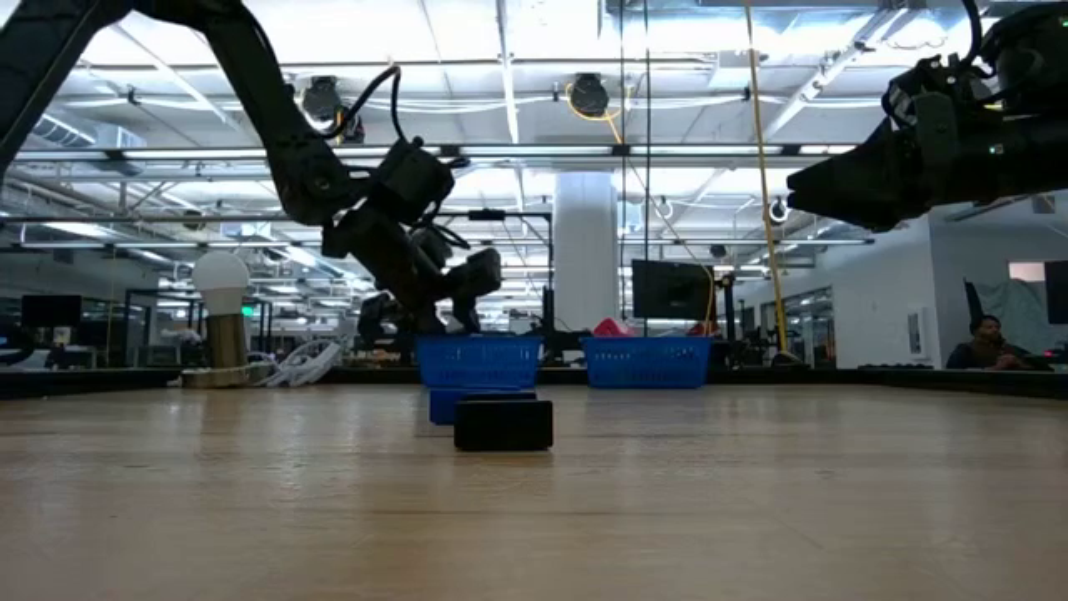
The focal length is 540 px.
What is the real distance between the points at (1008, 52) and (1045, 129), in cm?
7.0
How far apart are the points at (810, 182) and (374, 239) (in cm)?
38.9
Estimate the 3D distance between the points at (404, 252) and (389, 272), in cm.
2.6
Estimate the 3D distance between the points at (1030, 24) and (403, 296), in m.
0.571
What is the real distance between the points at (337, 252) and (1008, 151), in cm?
54.3
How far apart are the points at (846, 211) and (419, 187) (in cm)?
40.2
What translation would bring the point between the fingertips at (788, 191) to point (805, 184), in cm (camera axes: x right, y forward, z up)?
-0.2, -3.3, -0.1
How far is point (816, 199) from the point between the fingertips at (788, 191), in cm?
3.5
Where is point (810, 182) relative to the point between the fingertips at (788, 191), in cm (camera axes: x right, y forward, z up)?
0.1, -3.6, 0.0
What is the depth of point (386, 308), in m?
0.632
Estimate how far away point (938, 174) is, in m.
0.356
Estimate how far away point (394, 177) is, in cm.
55.4
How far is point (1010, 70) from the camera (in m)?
0.409
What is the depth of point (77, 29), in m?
0.436
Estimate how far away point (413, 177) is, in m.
0.556
